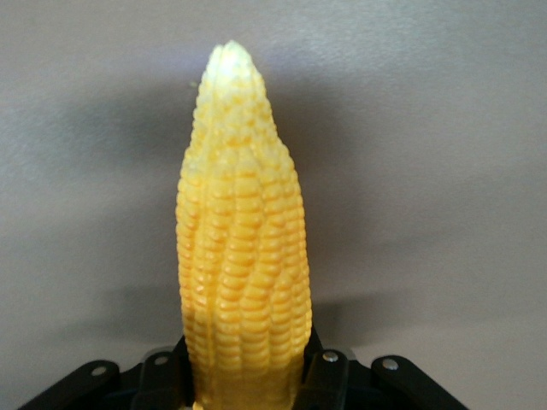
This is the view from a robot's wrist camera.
Q1. The point at (39, 203) vs the corn: is the first one nearer the camera? Return a boolean. If it isn't there, say "NOT_FOUND".
A1. False

Q2. Distance of the point at (251, 125) from the lens (cm)? Number only.
A2. 9.6

Q3. What's the z-distance of the point at (224, 291) from the camera (cm)? Number only.
A3. 10.0

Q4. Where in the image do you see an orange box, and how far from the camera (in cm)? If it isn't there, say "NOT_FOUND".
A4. NOT_FOUND

